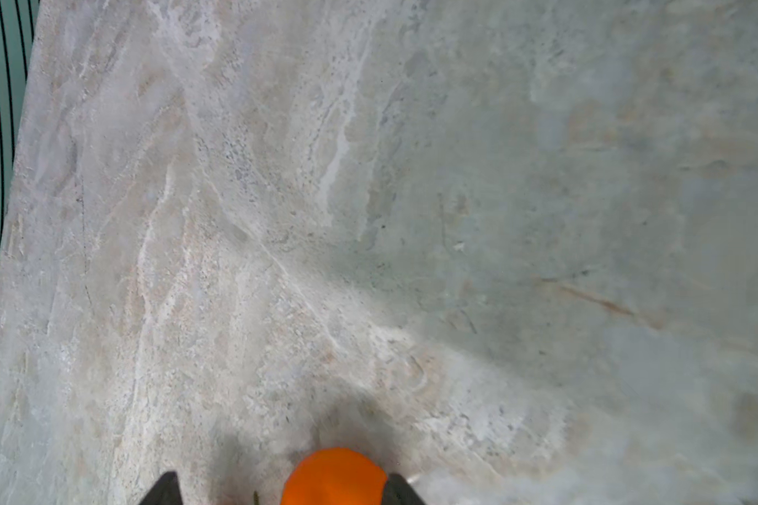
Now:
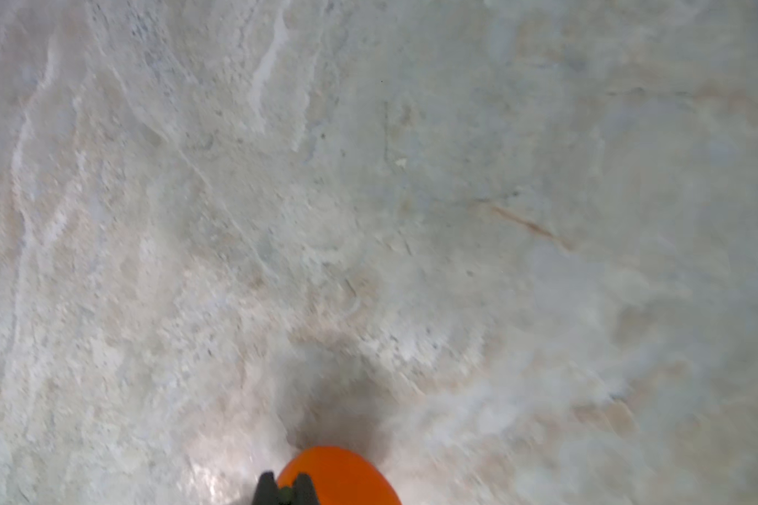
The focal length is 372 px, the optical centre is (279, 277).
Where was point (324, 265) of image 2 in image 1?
[389, 342]
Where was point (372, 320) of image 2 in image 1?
[440, 396]
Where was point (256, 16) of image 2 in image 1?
[322, 134]
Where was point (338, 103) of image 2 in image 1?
[395, 197]
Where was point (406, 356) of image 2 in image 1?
[479, 435]
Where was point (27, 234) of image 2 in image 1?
[146, 313]
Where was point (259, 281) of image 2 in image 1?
[330, 356]
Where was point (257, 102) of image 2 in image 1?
[325, 202]
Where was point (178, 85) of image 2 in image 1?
[260, 192]
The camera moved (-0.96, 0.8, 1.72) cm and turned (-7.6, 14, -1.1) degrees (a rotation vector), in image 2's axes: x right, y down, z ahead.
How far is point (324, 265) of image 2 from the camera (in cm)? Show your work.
Same point in image 1: (389, 342)
Lens distortion: small
With the camera's turn undone = (389, 342) rotated by (7.6, -14, 1.1) degrees = (293, 291)
Parallax in x = 293 - 324 = -31 px
Pixels from centre = 293 - 279 = 14 px
Depth = (focal length * move right - pixels from centre * move ahead) / parallax = (372 * (-0.96) - 14 * 1.72) / (-31) = (-357.12 - 24.08) / (-31) = -381.2 / (-31) = 12.3 cm
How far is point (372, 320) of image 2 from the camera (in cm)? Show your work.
Same point in image 1: (440, 396)
Lens distortion: small
With the camera's turn undone = (440, 396) rotated by (7.6, -14, 1.1) degrees = (336, 339)
Parallax in x = 336 - 372 = -36 px
Pixels from centre = 336 - 279 = 57 px
Depth = (focal length * move right - pixels from centre * move ahead) / parallax = (372 * (-0.96) - 57 * 1.72) / (-36) = (-357.12 - 98.04) / (-36) = -455.16 / (-36) = 12.6 cm
